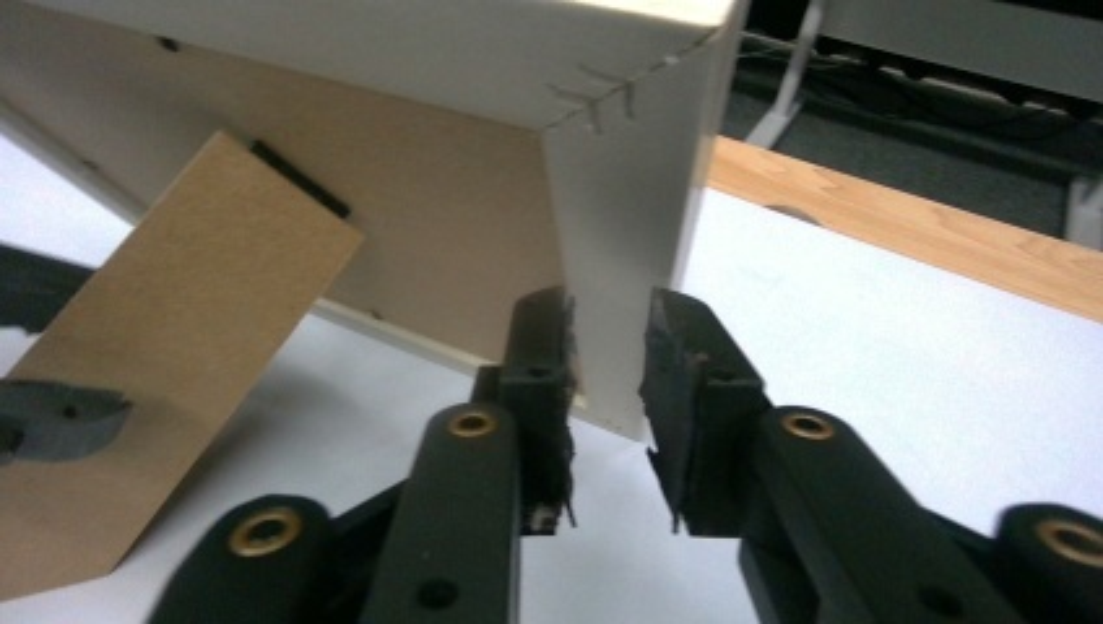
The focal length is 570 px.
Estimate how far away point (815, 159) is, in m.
1.52
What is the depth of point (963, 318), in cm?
29.1
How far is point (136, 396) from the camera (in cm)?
15.9
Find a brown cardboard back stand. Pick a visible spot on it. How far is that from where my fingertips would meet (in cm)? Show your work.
Where the fingertips would meet: pixel (595, 344), depth ≈ 11.2 cm
Brown cardboard back stand: pixel (170, 331), depth ≈ 15.3 cm
Forward = object depth − fingertip depth = 15.3 − 11.2 = 4.1 cm
Right of the fingertips ≈ -11.2 cm
Down from the fingertips ≈ -0.1 cm
Distance = √(forward² + right² + down²) = √(4.1² + (-11.2)² + (-0.1)²) = 11.9 cm
